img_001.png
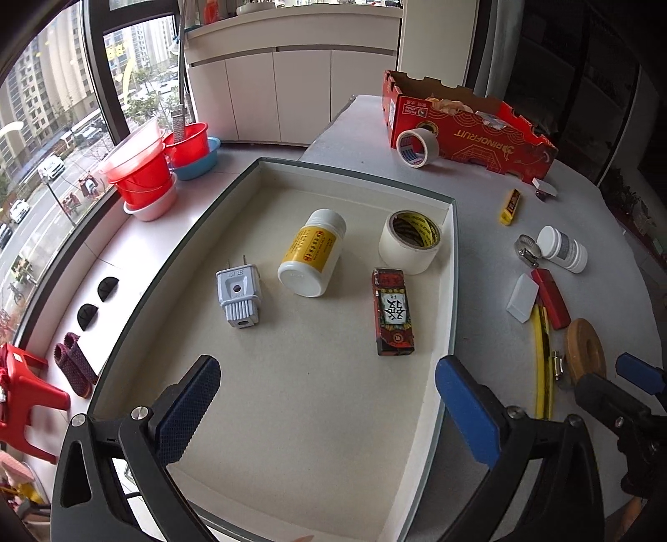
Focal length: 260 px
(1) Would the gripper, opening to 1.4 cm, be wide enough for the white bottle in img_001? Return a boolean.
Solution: False
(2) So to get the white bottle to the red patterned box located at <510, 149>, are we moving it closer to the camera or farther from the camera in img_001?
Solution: Farther.
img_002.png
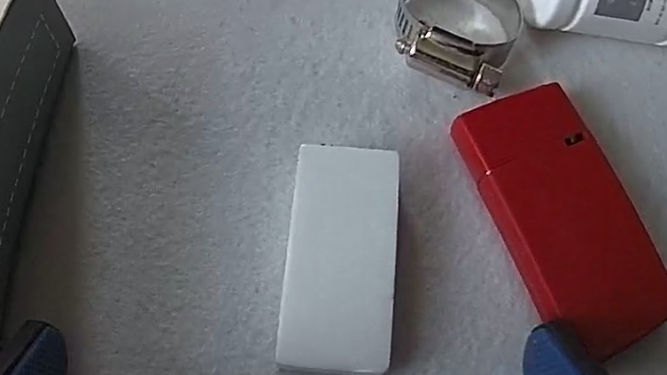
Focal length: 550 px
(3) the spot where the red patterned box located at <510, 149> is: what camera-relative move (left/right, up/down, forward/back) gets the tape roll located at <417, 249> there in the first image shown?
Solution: 22 cm right, 18 cm up, 10 cm forward.
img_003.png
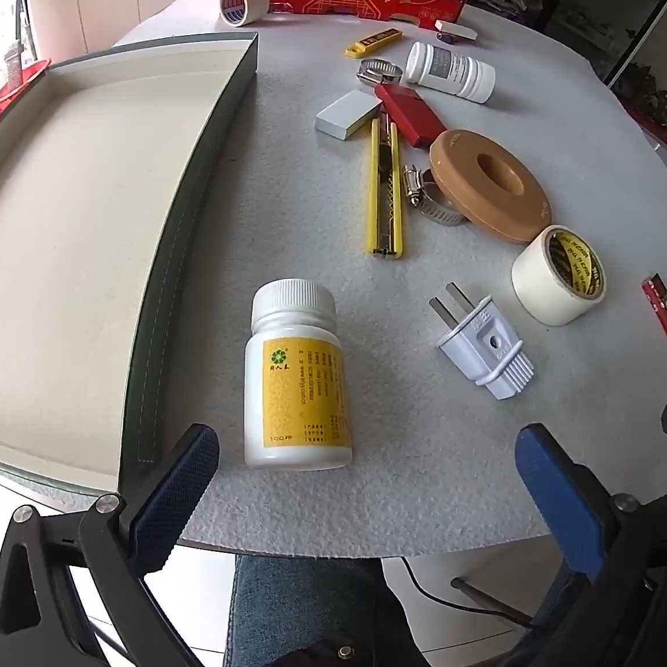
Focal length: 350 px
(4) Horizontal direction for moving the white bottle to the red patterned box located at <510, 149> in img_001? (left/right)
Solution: Right.
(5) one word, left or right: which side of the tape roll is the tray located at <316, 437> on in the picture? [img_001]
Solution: Left.
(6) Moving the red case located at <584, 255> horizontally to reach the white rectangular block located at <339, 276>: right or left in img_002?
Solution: Left.
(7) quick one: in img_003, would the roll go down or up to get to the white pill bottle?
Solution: Down.
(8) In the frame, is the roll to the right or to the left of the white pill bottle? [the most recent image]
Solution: Right.
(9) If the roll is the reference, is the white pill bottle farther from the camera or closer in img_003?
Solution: Closer.
